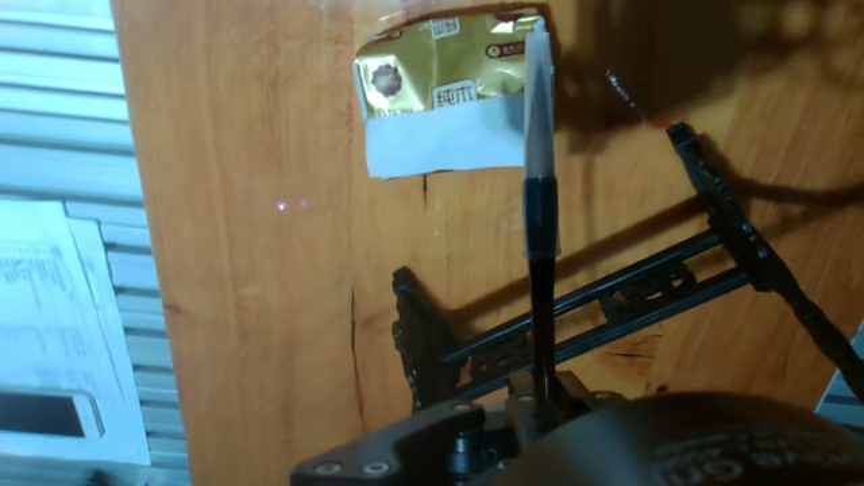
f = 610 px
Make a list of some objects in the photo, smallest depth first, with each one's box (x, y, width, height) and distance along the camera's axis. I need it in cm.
gold tissue pack: [354, 8, 193, 172]; 38.0 cm
black metal rack: [393, 123, 468, 286]; 46.6 cm
white paper sheet: [0, 200, 150, 266]; 56.1 cm
smartphone: [0, 387, 104, 52]; 61.9 cm

